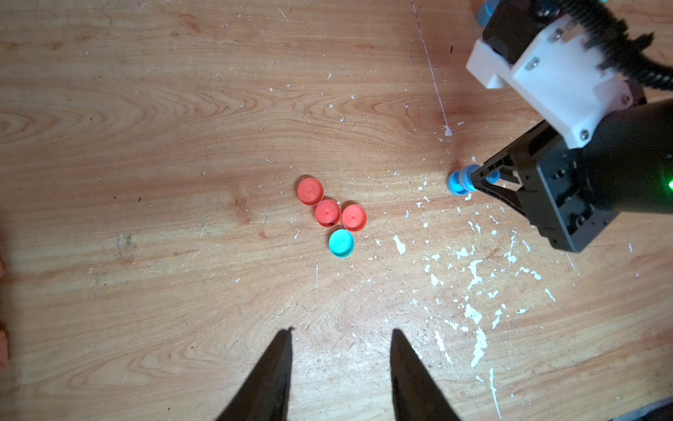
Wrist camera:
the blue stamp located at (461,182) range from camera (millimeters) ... 264
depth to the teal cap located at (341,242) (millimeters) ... 247
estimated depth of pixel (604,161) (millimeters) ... 141
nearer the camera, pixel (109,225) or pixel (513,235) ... pixel (109,225)
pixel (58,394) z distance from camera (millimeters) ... 200
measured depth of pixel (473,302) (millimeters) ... 272
